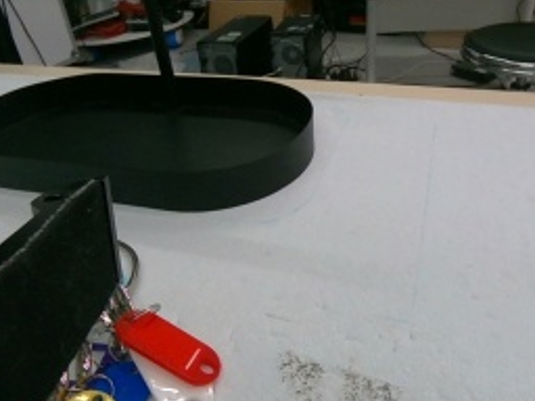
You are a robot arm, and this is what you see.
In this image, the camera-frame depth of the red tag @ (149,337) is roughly 189mm.
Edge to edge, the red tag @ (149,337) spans 17mm.
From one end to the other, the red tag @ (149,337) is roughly 46mm.
